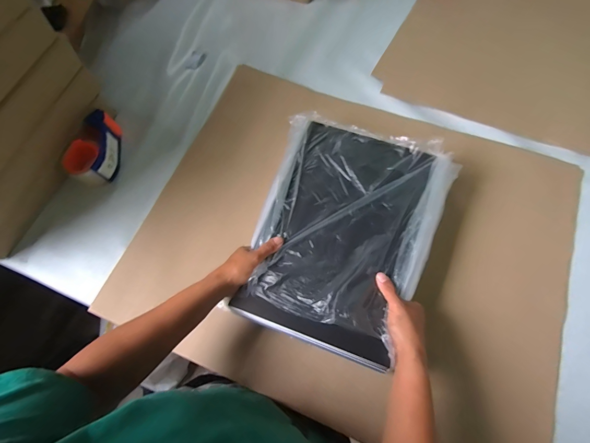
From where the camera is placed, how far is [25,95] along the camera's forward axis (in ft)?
1.72

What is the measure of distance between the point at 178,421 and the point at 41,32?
2.106 feet

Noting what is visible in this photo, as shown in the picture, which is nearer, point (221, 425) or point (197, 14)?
point (221, 425)

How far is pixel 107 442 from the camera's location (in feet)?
0.79

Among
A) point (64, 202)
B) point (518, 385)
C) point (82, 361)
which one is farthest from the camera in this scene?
point (64, 202)

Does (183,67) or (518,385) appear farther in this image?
(183,67)

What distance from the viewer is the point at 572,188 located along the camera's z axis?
23.72 inches

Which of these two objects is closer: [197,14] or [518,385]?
[518,385]

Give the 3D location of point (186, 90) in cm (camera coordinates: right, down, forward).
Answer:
(-25.9, -31.2, 73.7)

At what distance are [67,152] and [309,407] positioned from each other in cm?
65.4

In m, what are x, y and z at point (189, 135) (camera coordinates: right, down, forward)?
(-0.236, -0.192, 0.692)

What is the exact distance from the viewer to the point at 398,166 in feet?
1.83

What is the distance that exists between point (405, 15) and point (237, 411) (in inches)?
36.83

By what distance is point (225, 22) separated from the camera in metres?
0.82

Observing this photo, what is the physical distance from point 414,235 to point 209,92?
56.8cm

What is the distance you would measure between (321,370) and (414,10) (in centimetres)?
88.0

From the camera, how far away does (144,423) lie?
10.46 inches

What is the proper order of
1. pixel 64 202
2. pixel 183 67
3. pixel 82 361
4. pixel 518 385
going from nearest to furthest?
1. pixel 82 361
2. pixel 518 385
3. pixel 64 202
4. pixel 183 67

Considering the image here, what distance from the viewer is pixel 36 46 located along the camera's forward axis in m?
0.52

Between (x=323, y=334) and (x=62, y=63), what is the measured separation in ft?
2.19

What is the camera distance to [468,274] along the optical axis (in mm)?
551

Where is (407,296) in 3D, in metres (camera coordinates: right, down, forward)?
(0.172, 0.115, 0.474)

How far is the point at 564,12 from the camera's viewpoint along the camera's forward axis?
0.80 metres
